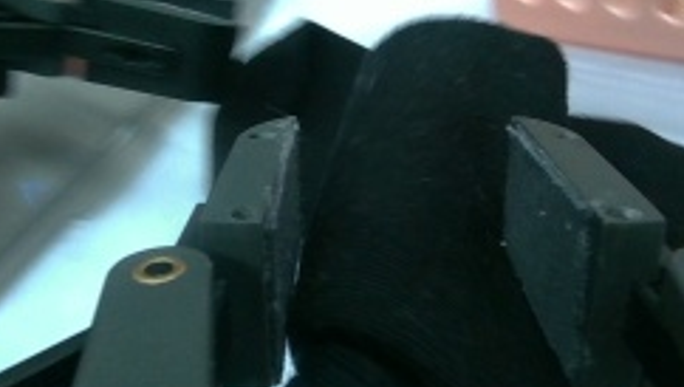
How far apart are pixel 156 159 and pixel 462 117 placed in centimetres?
13.6

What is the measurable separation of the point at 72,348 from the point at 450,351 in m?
0.052

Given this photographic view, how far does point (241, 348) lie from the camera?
7.6cm

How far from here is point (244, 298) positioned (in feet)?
0.242

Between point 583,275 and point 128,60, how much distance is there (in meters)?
0.127

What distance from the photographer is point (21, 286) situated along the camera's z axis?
198 millimetres

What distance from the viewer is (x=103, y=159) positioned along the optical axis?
0.222 meters

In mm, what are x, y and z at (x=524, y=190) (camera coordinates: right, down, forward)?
(26, -1, 87)

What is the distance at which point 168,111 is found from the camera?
0.230 meters

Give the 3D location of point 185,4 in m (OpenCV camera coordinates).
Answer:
(-0.049, -0.060, 0.189)

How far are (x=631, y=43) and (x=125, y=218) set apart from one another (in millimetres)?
171

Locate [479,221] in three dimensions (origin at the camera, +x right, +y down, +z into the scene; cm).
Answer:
(2.3, 0.4, 10.2)

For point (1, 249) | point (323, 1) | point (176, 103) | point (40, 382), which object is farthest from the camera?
point (323, 1)

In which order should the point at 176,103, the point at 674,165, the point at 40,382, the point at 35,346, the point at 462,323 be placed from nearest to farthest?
the point at 40,382 → the point at 462,323 → the point at 674,165 → the point at 35,346 → the point at 176,103

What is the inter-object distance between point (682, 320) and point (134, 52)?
0.138 m

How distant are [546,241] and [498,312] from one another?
20 mm

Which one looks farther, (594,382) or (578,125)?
(578,125)

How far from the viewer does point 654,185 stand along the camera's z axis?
16.0 centimetres

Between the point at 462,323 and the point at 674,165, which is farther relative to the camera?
the point at 674,165

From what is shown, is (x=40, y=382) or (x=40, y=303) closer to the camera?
(x=40, y=382)

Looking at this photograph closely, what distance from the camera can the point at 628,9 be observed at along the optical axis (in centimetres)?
17.8

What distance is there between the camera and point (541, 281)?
3.28 inches

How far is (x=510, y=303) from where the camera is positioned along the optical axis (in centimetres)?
9.6
